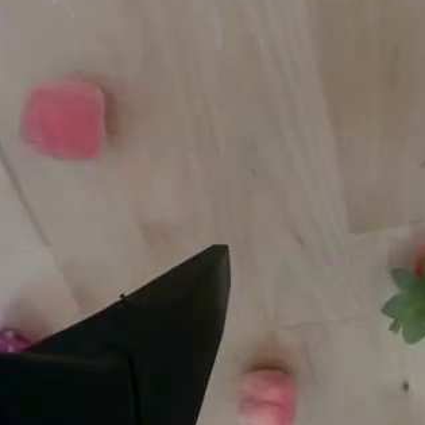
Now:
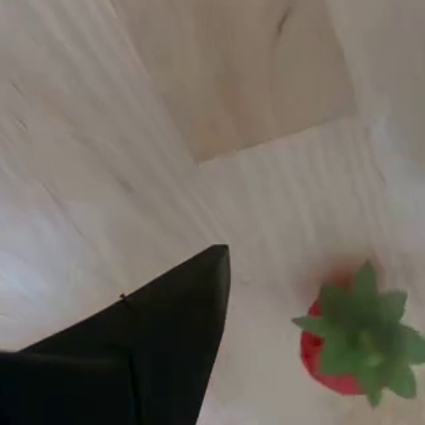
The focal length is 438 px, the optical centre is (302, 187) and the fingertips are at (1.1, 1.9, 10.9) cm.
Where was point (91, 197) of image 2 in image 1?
[273, 249]
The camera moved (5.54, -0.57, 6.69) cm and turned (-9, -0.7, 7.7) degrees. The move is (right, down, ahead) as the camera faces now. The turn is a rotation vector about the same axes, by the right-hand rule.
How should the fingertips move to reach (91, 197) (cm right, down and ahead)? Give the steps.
In image 1: (273, 249)
Lens distortion: small
With the camera's turn undone = (273, 249) rotated by (9, 0.7, -7.7) degrees = (283, 183)
Shift in x = 283 - 91 = 192 px
Pixels from centre = 283 - 302 = -19 px
Depth = (focal length * move right - pixels from centre * move ahead) / shift = (438 * 5.54 - (-19) * 6.69) / 192 = (2426.52 - (-127.11)) / 192 = 2553.63 / 192 = 13.3 cm
Right of the camera = (x - centre x) * depth / focal length = (91 - 302) * 13.3 / 438 = -6.4 cm
Down from the camera = (y - centre y) * depth / focal length = (197 - 187) * 13.3 / 438 = 0.3 cm
From the fingertips = (right, down, depth) - fingertips = (-6.4, 0.3, 13.3) - (1.1, 1.9, 10.9) = (-7.5, -1.6, 2.4) cm
Is that point where the fingertips would close? no
